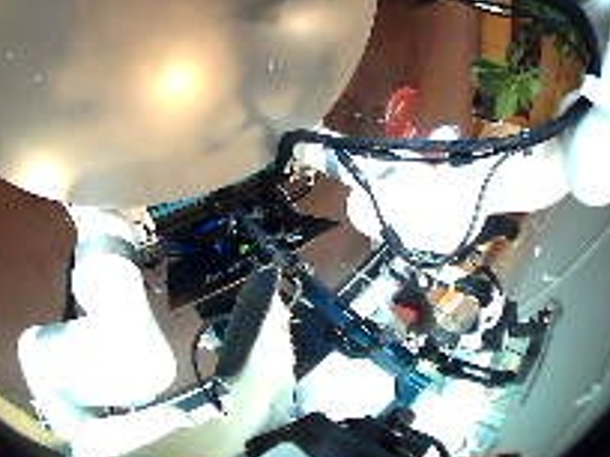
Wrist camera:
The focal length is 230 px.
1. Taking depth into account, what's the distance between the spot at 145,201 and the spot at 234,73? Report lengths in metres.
Straight line: 0.240 metres.
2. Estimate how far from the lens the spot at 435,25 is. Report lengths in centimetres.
Close to 173.7 centimetres.
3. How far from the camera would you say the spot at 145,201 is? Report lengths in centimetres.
It's 30.0 centimetres away.
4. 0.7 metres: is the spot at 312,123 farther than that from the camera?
nope
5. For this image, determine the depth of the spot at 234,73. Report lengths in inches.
Estimated at 10.5 inches.
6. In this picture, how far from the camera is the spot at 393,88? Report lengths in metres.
I'd say 1.766 metres.
